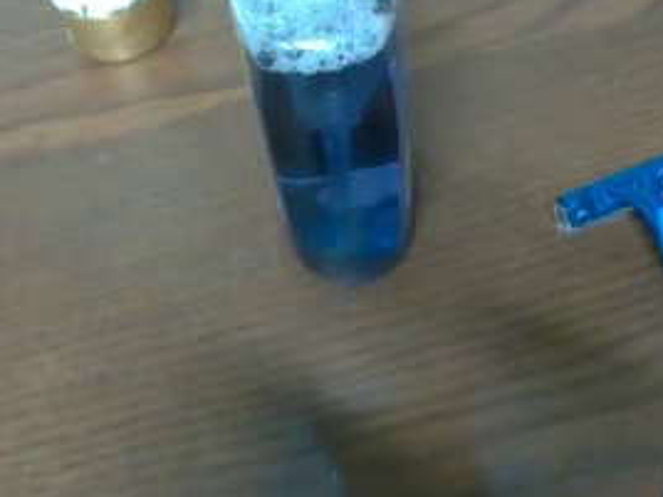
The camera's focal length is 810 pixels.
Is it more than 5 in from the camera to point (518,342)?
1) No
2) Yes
2) Yes
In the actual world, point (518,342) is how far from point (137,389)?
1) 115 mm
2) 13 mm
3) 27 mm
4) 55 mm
1) 115 mm
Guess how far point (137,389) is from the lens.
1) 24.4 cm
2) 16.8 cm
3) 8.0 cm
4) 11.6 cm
1) 24.4 cm
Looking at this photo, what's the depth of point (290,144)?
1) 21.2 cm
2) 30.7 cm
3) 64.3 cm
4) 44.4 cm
1) 21.2 cm
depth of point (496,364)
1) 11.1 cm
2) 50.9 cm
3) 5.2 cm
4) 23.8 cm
4) 23.8 cm
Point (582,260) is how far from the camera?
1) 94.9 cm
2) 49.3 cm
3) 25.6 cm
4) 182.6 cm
3) 25.6 cm
